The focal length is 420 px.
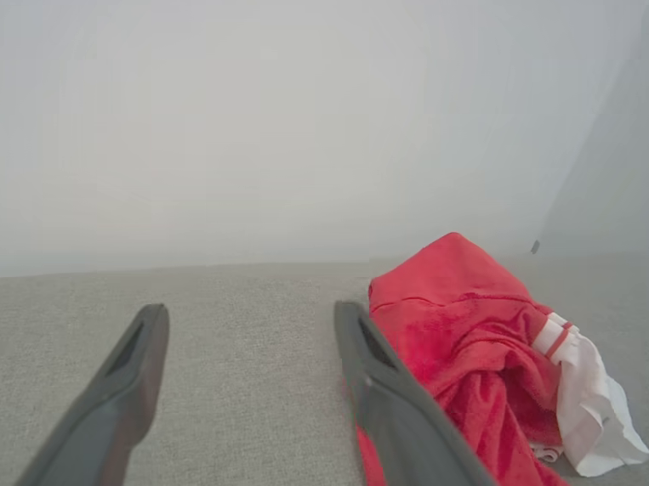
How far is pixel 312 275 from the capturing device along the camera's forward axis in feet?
1.506

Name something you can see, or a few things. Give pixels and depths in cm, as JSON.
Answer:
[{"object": "garment", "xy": [464, 350], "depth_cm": 29.1}]

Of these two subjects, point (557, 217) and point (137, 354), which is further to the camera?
point (557, 217)

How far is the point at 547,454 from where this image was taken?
309 mm

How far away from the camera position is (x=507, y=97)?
65.0cm

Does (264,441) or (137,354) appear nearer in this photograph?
(137,354)

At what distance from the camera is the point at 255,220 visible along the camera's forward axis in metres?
0.596

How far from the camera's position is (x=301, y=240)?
645mm

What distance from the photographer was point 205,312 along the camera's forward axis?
1.283 ft

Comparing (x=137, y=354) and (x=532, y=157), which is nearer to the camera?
(x=137, y=354)

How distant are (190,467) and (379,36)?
50.5 centimetres

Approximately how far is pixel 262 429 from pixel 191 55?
0.394 meters

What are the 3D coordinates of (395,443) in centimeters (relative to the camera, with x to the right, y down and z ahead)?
(1.2, 3.4, 7.2)

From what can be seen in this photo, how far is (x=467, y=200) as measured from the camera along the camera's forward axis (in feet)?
2.408

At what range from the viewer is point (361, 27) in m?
0.509

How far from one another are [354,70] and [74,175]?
1.219 feet

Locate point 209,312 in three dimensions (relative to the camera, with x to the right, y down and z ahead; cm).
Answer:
(-11.1, 6.7, 39.2)

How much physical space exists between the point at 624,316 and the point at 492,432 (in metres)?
0.286
